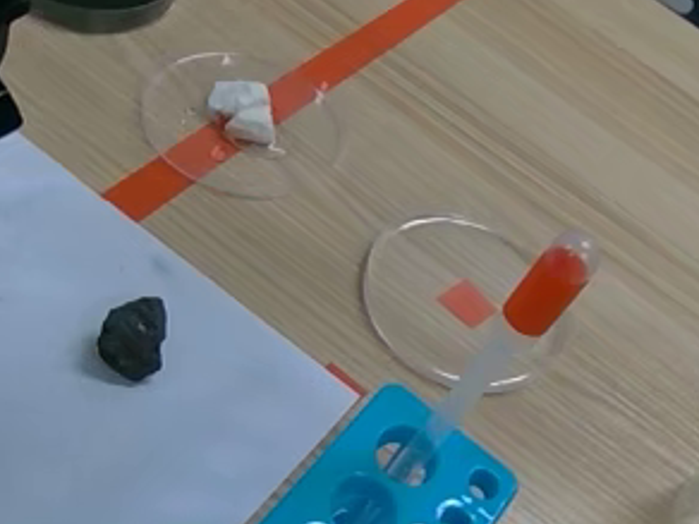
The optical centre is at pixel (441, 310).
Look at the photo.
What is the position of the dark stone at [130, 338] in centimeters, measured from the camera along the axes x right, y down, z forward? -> (-10.7, 0.9, 32.4)
